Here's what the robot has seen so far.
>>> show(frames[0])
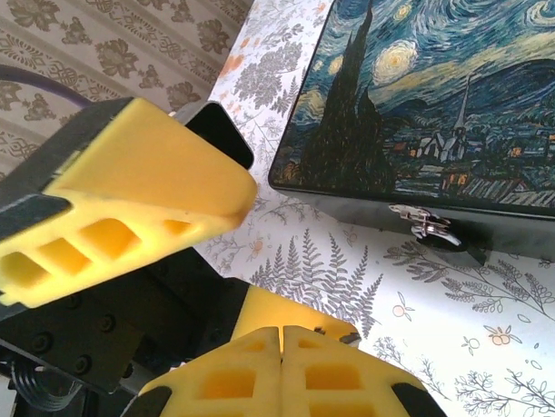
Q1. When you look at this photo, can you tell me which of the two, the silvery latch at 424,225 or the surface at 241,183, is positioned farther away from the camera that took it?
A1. The silvery latch at 424,225.

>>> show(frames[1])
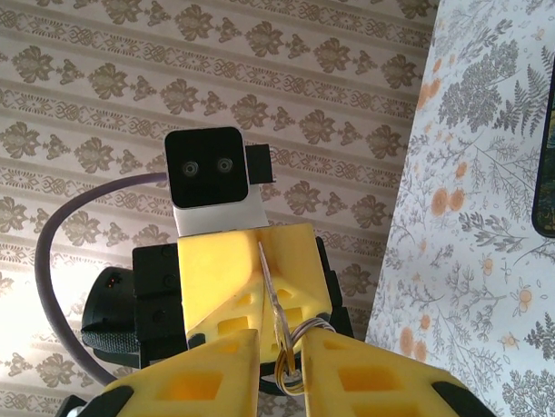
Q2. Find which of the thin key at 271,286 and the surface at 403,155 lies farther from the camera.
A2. I think the surface at 403,155.

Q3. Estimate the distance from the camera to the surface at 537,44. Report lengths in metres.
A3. About 0.361 meters from the camera.

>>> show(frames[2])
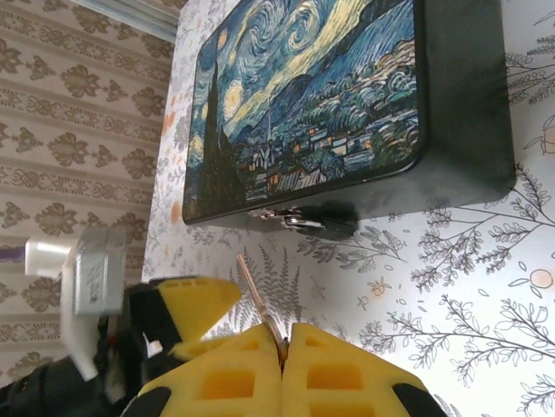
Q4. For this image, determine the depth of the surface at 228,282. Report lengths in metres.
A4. I'd estimate 0.284 meters.

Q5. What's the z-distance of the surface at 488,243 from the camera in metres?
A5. That's 0.188 meters.

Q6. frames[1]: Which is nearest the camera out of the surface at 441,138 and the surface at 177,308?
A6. Looks like the surface at 177,308.

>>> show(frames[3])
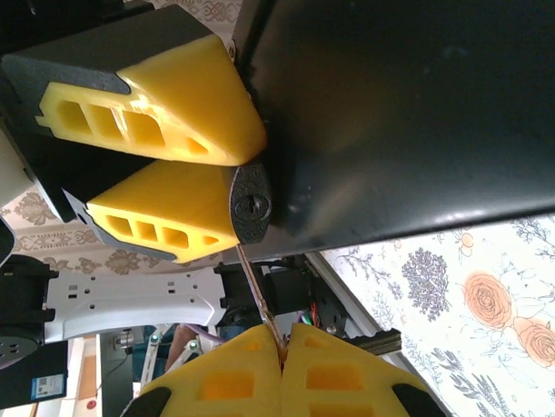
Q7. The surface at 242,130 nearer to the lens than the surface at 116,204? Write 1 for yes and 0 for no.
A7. 1

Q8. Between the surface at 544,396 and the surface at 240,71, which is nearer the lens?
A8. The surface at 240,71 sits closer.

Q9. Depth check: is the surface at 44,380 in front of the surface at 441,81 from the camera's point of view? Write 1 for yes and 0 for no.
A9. 0

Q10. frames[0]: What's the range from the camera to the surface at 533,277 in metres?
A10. 0.199 meters or so.

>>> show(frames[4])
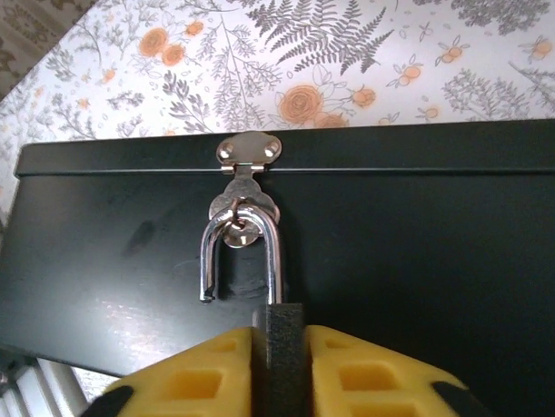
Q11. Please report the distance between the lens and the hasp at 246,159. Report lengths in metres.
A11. Approximately 0.116 meters.

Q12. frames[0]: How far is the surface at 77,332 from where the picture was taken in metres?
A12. I'd say 0.116 meters.

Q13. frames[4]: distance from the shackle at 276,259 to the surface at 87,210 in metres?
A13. They're about 0.085 meters apart.

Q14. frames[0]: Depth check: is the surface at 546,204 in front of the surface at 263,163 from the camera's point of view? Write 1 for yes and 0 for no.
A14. 1

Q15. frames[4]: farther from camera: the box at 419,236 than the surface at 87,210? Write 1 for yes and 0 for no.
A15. 0

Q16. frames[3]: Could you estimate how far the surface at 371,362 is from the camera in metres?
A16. Estimated at 0.071 meters.

